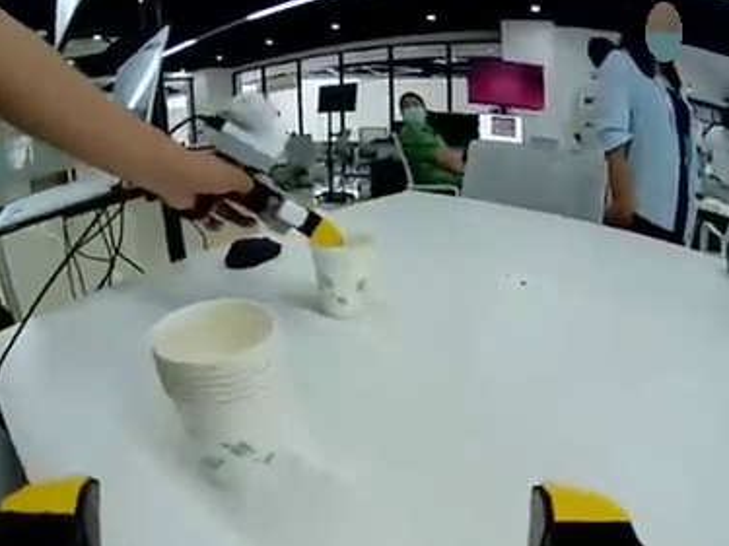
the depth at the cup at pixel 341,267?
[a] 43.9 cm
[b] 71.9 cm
a
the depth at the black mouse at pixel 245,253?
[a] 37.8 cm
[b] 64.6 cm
b
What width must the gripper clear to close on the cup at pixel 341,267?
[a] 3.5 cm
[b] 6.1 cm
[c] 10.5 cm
b
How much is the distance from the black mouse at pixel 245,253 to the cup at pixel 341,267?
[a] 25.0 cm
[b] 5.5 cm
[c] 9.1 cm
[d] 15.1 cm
a
